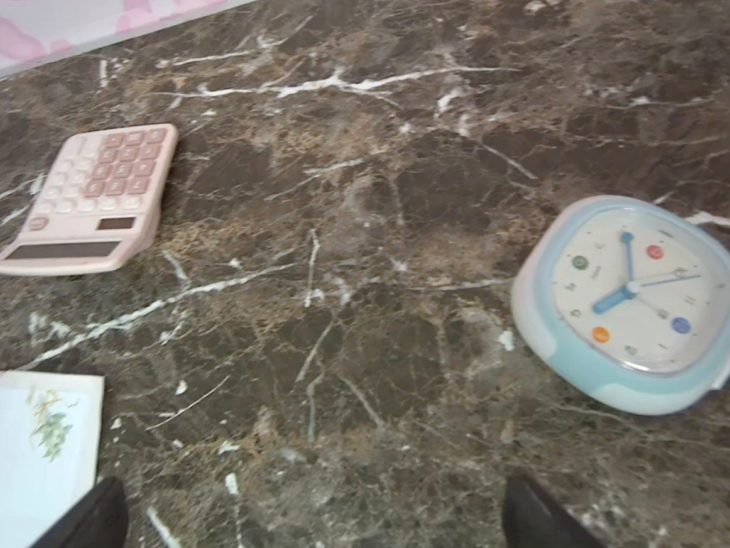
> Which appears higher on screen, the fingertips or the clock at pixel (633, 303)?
The clock at pixel (633, 303).
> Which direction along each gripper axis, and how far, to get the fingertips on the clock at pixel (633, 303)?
16.6 centimeters right / 4.3 centimeters down / 11.2 centimeters forward.
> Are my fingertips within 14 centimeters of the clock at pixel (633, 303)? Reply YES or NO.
NO.
